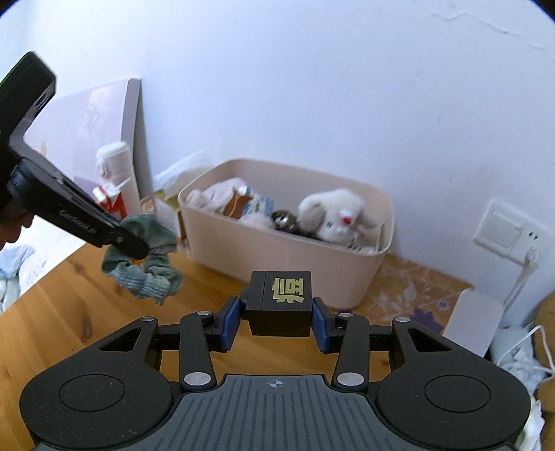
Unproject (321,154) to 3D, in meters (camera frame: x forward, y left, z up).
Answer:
(0.425, -0.084, 0.156)

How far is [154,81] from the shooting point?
18.97 inches

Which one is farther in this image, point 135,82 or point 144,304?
point 135,82

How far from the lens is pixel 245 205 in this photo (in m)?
0.358

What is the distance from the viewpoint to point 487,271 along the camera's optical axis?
371mm

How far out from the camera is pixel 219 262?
375mm

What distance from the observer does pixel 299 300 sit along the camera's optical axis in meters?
0.121

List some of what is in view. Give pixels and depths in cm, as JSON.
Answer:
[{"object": "black cube", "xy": [280, 303], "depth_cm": 12.0}]

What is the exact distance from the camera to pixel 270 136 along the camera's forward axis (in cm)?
44.9

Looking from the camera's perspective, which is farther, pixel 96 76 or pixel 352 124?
pixel 96 76

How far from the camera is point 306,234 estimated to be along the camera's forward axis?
347 mm

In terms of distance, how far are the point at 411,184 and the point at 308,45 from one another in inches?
11.23

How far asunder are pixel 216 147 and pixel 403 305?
468mm

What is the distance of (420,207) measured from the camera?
389 millimetres

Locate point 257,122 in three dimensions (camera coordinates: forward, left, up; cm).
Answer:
(44.5, 2.9, 22.6)

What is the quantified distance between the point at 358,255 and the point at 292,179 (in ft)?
0.776

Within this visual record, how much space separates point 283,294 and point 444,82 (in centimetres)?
38.6
